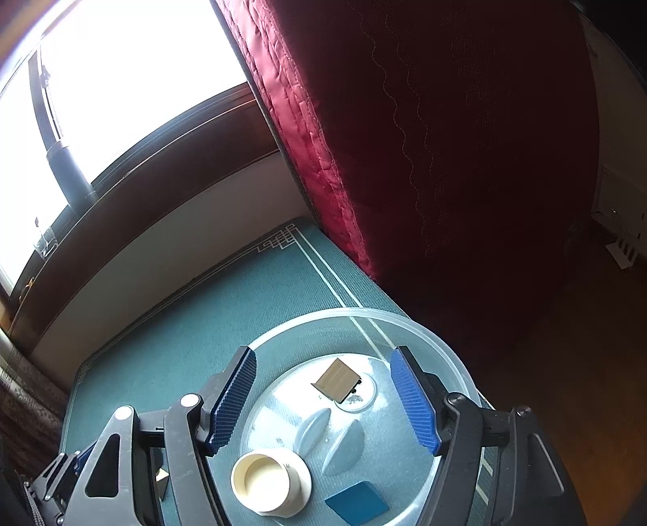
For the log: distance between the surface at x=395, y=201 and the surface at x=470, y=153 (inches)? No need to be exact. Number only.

5

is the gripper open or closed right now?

the gripper is open.

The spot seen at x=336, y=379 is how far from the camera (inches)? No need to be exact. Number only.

8

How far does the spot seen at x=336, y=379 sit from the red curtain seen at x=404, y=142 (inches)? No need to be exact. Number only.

9

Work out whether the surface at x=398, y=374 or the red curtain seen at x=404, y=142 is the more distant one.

red curtain seen at x=404, y=142

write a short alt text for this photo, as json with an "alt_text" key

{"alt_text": "a robot gripper reaching over a table beside a bright window, with a few small items below it"}

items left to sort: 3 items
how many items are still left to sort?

there are 3 items left to sort.

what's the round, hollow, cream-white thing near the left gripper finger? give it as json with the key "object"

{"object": "cup"}

